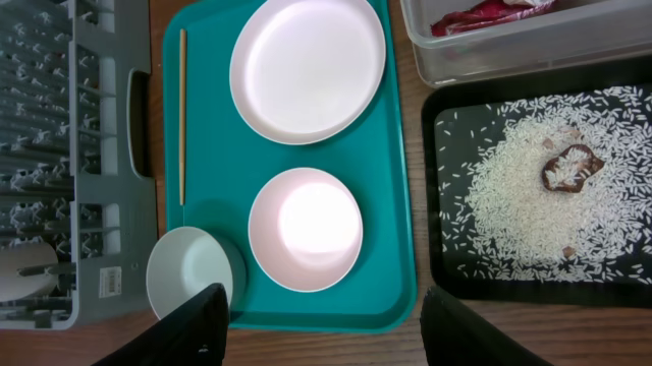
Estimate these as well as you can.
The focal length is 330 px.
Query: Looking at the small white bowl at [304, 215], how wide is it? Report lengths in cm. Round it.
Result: I'd say 12cm.
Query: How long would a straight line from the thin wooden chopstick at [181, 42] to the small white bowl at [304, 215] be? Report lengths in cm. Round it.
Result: Looks like 30cm.
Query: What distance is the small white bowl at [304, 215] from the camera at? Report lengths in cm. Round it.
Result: That's 36cm.
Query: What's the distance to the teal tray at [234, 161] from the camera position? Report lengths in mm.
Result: Depth: 410mm.
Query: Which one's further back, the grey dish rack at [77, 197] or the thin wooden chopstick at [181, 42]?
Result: The thin wooden chopstick is further away.
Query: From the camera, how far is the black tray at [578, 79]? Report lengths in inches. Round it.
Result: Its depth is about 11in.
